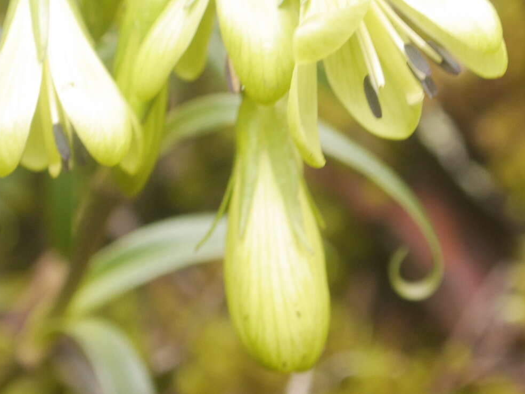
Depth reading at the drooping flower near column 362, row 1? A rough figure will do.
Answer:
around 4 inches
